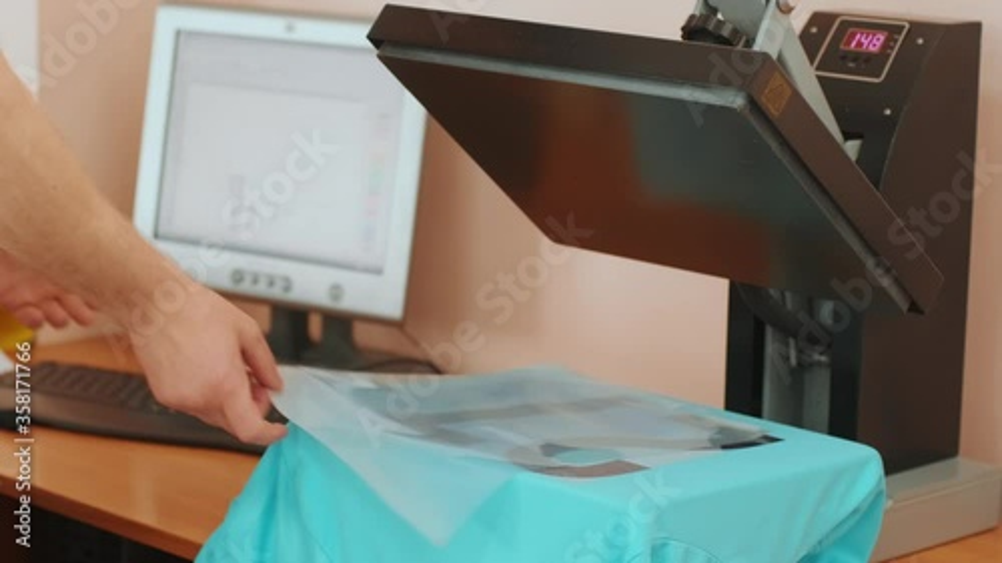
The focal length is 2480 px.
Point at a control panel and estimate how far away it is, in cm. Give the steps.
Location: (860, 49)
Edges: (814, 65), (908, 29)
Size in pixels = sqrt((908 - 814)^2 + (65 - 29)^2) = 101 px
True size ≈ 9.3 cm
Depth = focal length * true size / size in pixels = 2480 * 9.3 / 101 = 228.4 cm
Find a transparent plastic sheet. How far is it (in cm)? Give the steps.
Location: (491, 435)
Edges: (275, 403), (768, 439)
Size in pixels = sqrt((768 - 275)^2 + (439 - 403)^2) = 494 px
True size ≈ 41.2 cm
Depth = focal length * true size / size in pixels = 2480 * 41.2 / 494 = 206.8 cm
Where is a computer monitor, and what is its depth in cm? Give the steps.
Location: (279, 163)
Edges: (187, 7), (363, 315)
Size in pixels = sqrt((363 - 187)^2 + (315 - 7)^2) = 355 px
True size ≈ 42.6 cm
Depth = focal length * true size / size in pixels = 2480 * 42.6 / 355 = 297.6 cm
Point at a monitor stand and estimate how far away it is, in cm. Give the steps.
Location: (329, 345)
Edges: (271, 329), (433, 371)
Size in pixels = sqrt((433 - 271)^2 + (371 - 329)^2) = 167 px
True size ≈ 20.4 cm
Depth = focal length * true size / size in pixels = 2480 * 20.4 / 167 = 302.9 cm
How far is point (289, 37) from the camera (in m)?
2.962
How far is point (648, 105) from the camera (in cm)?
198.4
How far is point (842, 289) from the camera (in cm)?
213.4
